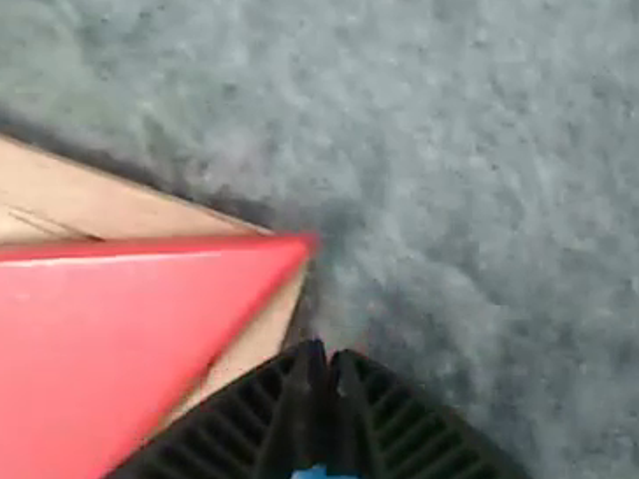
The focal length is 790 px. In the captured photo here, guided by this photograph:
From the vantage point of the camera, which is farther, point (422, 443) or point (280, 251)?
point (280, 251)

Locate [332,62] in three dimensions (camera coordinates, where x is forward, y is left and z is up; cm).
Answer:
(14.2, -0.2, 3.2)

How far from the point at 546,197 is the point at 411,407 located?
0.174 feet

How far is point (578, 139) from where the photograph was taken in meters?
0.143

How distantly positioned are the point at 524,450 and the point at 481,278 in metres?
0.033

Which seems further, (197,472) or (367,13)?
(367,13)

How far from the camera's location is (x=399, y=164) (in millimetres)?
142

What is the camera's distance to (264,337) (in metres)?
0.135

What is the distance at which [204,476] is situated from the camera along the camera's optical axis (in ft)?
0.323

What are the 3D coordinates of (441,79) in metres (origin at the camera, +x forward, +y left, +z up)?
(0.142, -0.022, 0.029)

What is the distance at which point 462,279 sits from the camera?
0.468 feet

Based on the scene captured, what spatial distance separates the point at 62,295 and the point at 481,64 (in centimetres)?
8.2

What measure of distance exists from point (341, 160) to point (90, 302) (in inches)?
1.92

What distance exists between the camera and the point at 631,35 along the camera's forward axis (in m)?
0.142

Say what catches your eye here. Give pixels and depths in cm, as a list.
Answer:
- red triangle [35,350]: 13.3 cm

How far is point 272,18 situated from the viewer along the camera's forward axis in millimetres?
141

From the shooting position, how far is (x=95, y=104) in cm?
14.1
